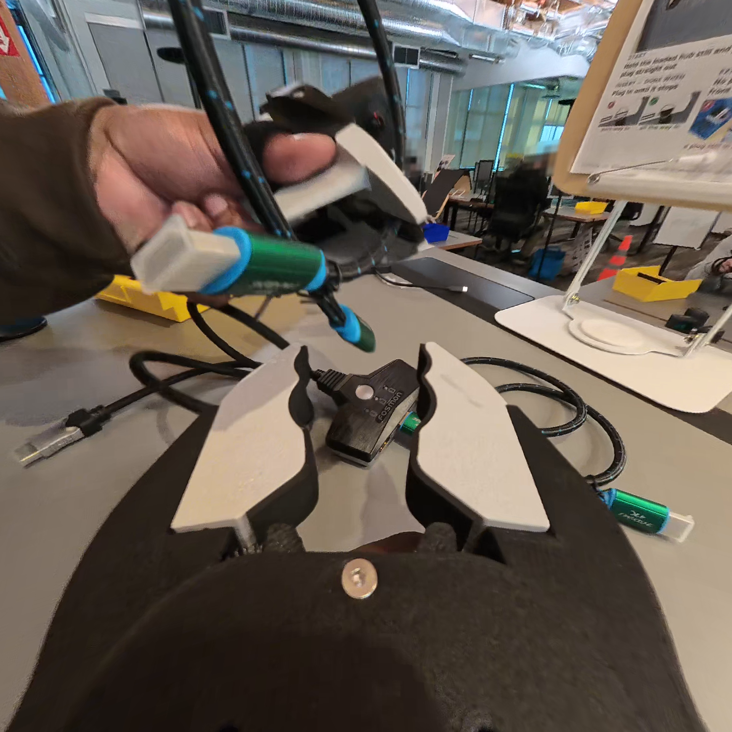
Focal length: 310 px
What's the depth of the black adapter box at [372, 412] in this frame?
1. 15.7 cm
2. 10.6 cm
3. 23.1 cm
3
Depth estimate for the capped green plug at [641, 515], please.
1. 7.7 cm
2. 18.1 cm
3. 5.0 cm
4. 11.8 cm
2
Depth-wise, which is further back, the grey bench at [435, 301] or the metal plug at [47, 439]?
1. the grey bench
2. the metal plug
1
Tell me the distance from the camera to the point at [48, 727].
1. 3.9 cm
2. 6.1 cm
1
Is the point at [431, 336] more than 20 cm from where the picture was taken?
1. No
2. Yes
2
i need the depth for the point at [697, 226]
1. 115.1 cm
2. 68.9 cm
3. 192.1 cm
4. 320.8 cm
3
Range to the point at [681, 403]?
1. 27.6 cm
2. 50.8 cm
3. 93.4 cm
1
Is the point at [381, 236] nearer to the camera than the point at [256, 10], or the other way round?
1. the point at [256, 10]
2. the point at [381, 236]
2
